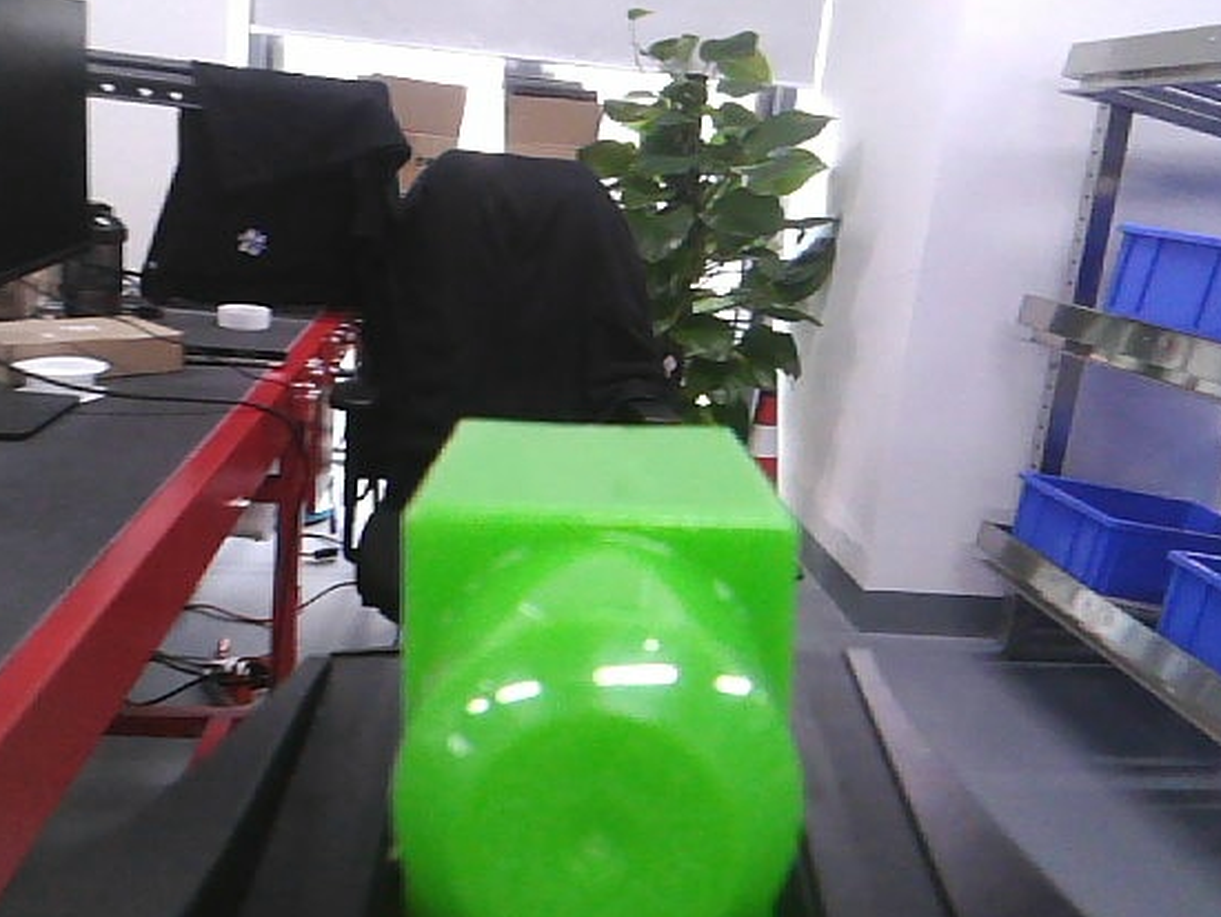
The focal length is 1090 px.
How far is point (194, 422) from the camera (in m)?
1.283
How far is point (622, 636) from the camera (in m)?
0.081
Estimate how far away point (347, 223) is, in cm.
208.5
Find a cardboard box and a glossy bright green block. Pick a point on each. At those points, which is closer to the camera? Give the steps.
Cardboard box: pixel (136, 345), depth ≈ 148.4 cm
Glossy bright green block: pixel (600, 804), depth ≈ 7.7 cm
Comparison: 7.7 < 148.4
Answer: glossy bright green block
